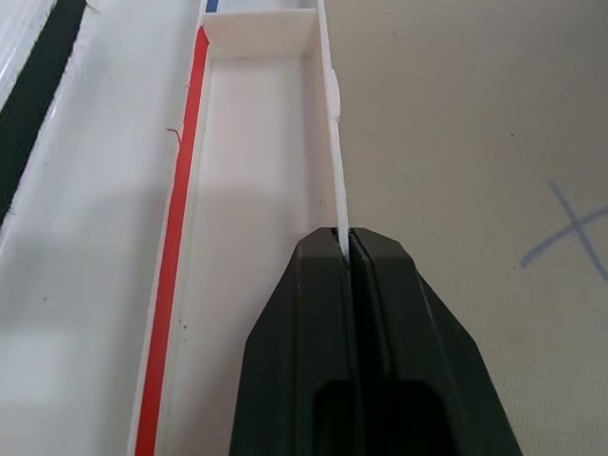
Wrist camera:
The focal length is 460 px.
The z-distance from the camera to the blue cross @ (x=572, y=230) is 4 inches.
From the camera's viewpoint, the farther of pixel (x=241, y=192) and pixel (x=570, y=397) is pixel (x=241, y=192).
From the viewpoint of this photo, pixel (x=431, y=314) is 3 inches away.
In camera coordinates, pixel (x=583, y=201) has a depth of 5 inches.
